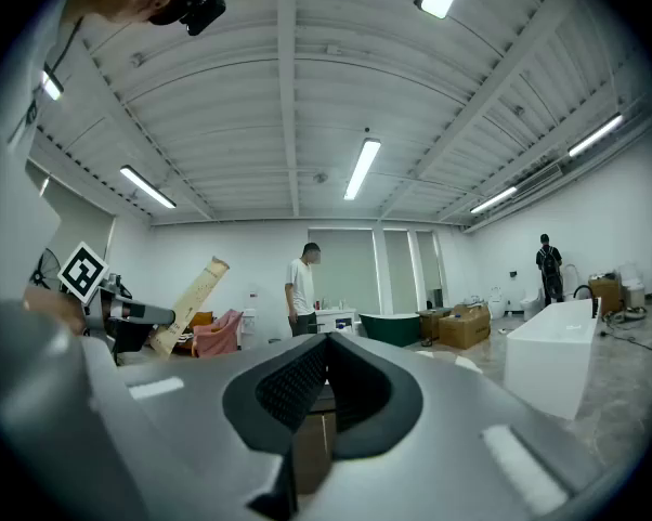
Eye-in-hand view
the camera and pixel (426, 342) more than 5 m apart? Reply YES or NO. NO
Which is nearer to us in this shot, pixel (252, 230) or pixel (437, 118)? pixel (437, 118)
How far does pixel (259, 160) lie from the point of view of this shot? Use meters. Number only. 1.89
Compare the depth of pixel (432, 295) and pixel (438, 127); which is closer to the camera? pixel (438, 127)
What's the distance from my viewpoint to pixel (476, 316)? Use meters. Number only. 1.96
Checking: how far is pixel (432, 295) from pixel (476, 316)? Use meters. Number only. 1.52
